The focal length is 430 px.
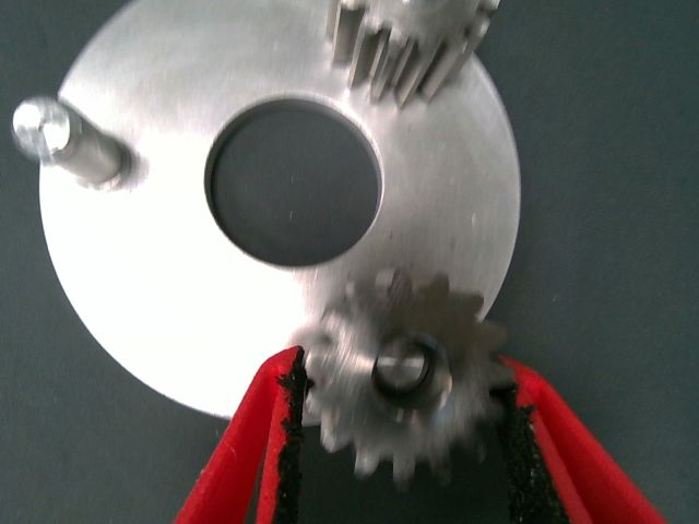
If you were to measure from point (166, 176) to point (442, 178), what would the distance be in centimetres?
7.8

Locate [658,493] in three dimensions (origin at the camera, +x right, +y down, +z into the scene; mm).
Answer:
(95, 72, 133)

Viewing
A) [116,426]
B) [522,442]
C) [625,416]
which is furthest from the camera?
[625,416]

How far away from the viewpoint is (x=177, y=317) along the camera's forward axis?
11.3cm

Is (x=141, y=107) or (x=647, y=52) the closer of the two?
(x=141, y=107)

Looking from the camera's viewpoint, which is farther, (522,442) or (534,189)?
(534,189)

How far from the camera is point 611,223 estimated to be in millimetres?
137

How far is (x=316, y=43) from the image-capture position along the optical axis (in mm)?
121

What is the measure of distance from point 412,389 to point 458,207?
0.202ft

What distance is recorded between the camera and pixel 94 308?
11.1 cm

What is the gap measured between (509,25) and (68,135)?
0.428 ft

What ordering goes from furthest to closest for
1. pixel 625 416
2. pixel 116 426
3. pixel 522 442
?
pixel 625 416 > pixel 116 426 > pixel 522 442

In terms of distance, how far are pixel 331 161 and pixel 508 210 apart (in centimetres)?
5.5

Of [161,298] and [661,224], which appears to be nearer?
[161,298]

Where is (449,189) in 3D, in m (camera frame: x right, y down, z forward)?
(0.027, -0.023, 0.125)

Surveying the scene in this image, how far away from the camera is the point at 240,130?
122 millimetres

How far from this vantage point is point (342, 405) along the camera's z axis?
0.266 feet

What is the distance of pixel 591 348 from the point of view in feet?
0.436

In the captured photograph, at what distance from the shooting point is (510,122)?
0.439ft

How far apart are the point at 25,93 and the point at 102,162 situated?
0.118ft

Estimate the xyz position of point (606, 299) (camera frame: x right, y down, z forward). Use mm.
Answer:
(80, 11, 135)

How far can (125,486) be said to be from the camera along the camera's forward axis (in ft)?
0.366
